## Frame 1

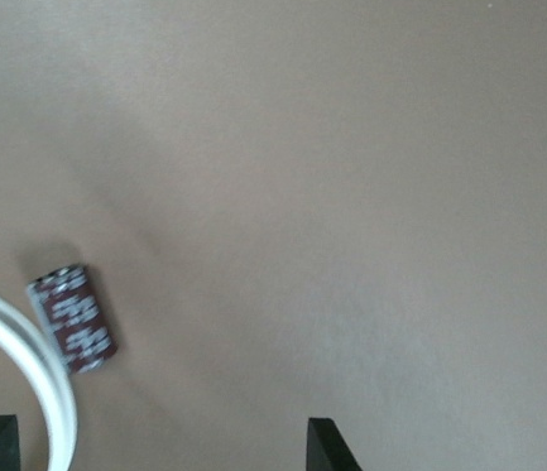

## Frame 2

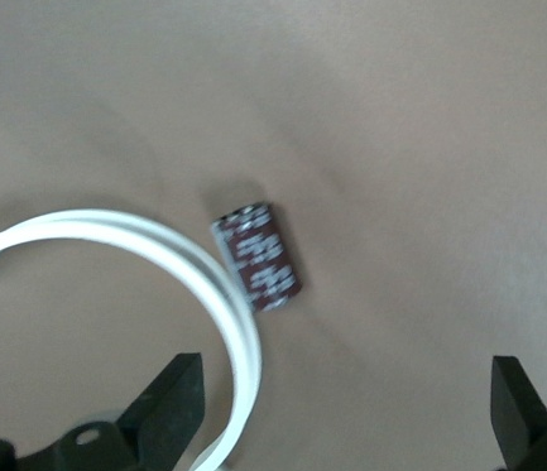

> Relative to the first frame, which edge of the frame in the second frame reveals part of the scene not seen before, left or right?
left
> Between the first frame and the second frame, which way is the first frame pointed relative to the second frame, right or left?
right
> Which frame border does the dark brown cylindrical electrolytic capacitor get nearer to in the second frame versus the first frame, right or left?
right
